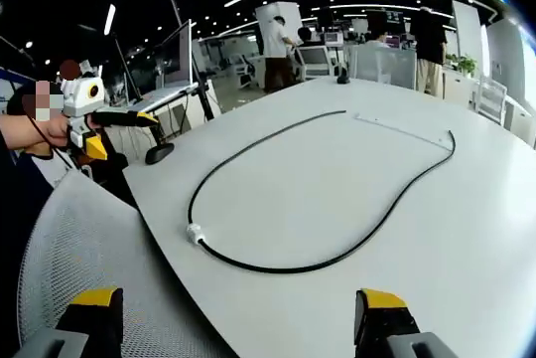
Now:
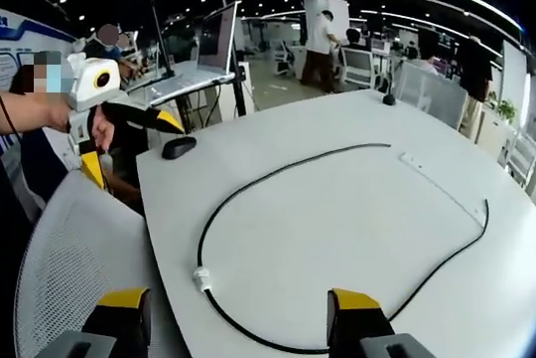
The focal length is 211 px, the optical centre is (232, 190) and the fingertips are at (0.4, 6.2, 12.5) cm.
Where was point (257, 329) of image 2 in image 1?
[254, 260]
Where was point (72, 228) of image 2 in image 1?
[70, 219]
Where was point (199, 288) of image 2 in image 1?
[193, 240]
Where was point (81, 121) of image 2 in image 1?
[80, 124]
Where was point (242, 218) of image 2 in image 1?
[224, 185]
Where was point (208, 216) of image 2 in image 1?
[194, 190]
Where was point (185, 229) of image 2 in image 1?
[174, 204]
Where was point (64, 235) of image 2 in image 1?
[63, 226]
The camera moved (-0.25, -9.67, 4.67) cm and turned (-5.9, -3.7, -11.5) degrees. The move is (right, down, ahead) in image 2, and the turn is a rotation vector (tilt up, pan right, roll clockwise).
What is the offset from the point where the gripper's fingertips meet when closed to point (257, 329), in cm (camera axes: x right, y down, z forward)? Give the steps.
In image 1: (254, 260)
Lens distortion: too large to triangulate
Depth by eye ≈ 20.7 cm
Right of the camera ≈ 3.0 cm
Down from the camera ≈ 16.3 cm
Offset = (right, down, depth) - fingertips = (3.0, 16.3, 20.7) - (0.4, 6.2, 12.5) = (2.6, 10.1, 8.2) cm
Is that point where the fingertips would close? no
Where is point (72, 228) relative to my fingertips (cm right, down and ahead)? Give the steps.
In image 1: (70, 219)
Lens distortion: too large to triangulate
Depth by eye ≈ 22.0 cm
Right of the camera ≈ -21.3 cm
Down from the camera ≈ 5.0 cm
Offset = (right, down, depth) - fingertips = (-21.3, 5.0, 22.0) - (0.4, 6.2, 12.5) = (-21.7, -1.2, 9.5) cm
Is that point where the fingertips would close? no
